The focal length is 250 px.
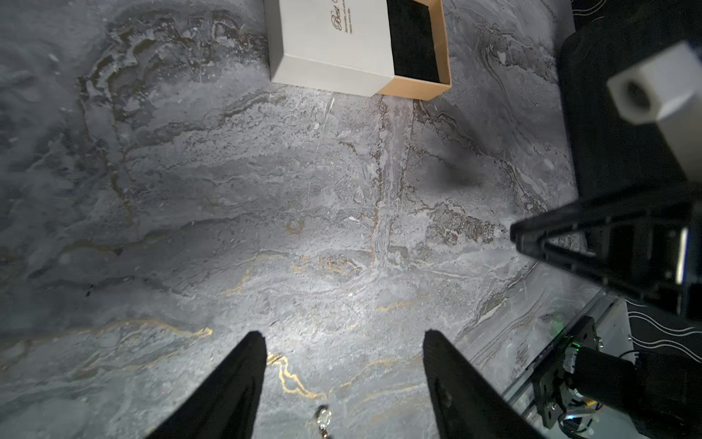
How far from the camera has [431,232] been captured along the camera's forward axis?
10.26 inches

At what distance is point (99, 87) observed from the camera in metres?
0.138

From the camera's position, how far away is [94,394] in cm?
13.1

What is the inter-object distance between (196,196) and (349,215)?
0.114m

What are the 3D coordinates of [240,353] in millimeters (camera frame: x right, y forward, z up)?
(-34, 80, -44)

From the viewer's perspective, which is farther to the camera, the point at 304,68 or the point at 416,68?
the point at 416,68

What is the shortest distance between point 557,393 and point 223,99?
52.2 centimetres

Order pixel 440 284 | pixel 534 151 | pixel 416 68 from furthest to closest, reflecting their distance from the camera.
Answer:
pixel 534 151 → pixel 440 284 → pixel 416 68

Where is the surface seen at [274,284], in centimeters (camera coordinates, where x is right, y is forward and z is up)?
(-5.2, 18.0, -5.2)

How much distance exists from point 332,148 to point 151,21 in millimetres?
138

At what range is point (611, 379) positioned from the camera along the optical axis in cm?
32.0

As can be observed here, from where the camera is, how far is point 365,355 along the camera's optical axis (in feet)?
0.699

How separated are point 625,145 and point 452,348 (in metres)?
0.515

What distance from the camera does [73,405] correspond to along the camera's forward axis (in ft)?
0.417

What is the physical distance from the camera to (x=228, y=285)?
0.165m

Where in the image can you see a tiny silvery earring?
(324,418)

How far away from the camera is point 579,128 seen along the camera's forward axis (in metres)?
0.422

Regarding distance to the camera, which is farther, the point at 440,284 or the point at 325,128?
the point at 440,284
